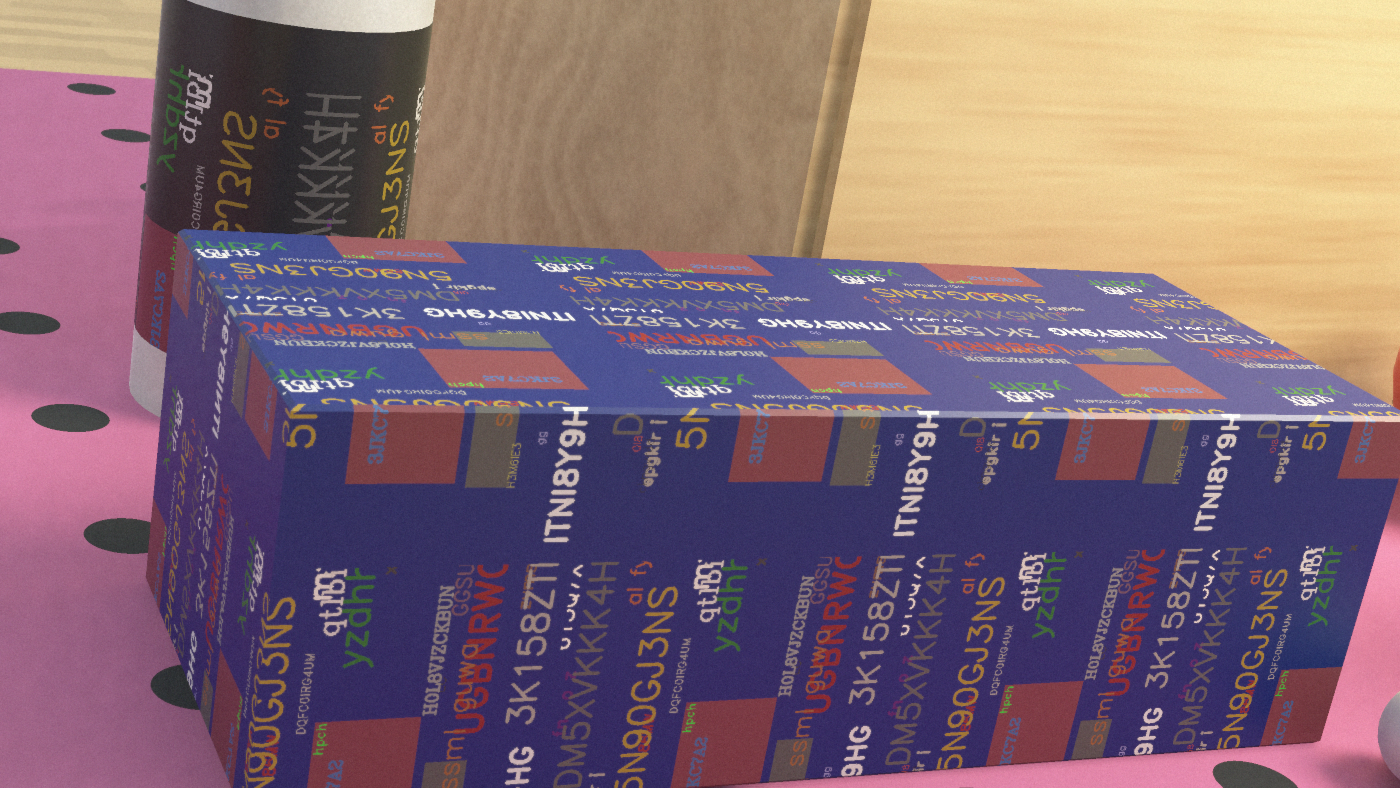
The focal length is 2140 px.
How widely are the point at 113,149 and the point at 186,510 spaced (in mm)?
332

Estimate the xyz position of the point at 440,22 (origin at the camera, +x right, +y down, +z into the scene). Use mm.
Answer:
(-72, -104, 596)

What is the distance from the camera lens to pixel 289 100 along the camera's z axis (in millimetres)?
435

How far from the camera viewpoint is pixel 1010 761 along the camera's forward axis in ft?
1.237

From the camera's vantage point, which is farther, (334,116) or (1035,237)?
(1035,237)

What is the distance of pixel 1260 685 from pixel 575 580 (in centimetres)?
14.3

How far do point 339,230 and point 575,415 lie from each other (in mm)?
150

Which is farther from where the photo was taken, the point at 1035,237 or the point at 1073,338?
the point at 1035,237

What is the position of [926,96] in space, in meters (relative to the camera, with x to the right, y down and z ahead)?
(0.049, -0.065, 0.465)

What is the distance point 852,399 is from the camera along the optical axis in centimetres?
34.1

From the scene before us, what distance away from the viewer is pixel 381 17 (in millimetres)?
437

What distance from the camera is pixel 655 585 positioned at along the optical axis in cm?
33.3

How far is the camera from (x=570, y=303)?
1.194 feet

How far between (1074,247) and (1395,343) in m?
0.134

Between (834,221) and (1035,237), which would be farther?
(1035,237)

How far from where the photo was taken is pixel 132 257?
56.4cm

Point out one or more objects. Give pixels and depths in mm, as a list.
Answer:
- box (739, 515): 334 mm

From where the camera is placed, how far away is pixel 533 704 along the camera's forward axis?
33.2cm
